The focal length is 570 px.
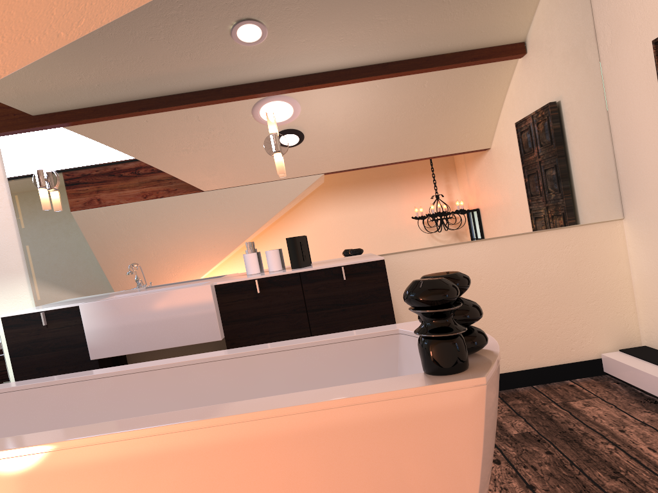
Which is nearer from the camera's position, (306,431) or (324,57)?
(306,431)

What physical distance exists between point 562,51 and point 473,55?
0.48 metres

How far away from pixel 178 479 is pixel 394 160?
2.24 m

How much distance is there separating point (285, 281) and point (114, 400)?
106 centimetres

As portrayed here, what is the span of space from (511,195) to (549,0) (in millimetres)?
1065

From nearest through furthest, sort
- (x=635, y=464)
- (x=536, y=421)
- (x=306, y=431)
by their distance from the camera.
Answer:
(x=306, y=431) → (x=635, y=464) → (x=536, y=421)

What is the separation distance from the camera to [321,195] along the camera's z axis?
3062 millimetres

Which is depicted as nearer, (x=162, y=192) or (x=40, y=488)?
(x=40, y=488)

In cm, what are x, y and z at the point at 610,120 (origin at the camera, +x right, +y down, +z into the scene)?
(151, -80, 306)

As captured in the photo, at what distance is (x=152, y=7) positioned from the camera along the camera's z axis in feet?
9.97

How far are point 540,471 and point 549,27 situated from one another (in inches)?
90.2

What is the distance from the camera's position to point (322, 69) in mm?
3050

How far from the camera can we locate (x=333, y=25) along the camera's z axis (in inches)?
120

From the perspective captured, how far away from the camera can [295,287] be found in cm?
272

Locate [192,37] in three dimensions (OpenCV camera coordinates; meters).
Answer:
(-0.73, -1.24, 3.04)

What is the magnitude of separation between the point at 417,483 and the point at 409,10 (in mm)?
2637

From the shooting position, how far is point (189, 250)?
121 inches

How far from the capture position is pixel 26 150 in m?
3.03

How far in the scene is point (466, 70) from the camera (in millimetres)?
3060

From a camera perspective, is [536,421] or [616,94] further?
[616,94]

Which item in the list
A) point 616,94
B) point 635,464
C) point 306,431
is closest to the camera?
point 306,431

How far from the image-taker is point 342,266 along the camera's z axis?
2.72 metres

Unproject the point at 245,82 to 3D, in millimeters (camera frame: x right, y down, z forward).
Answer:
(-445, -1000, 3045)
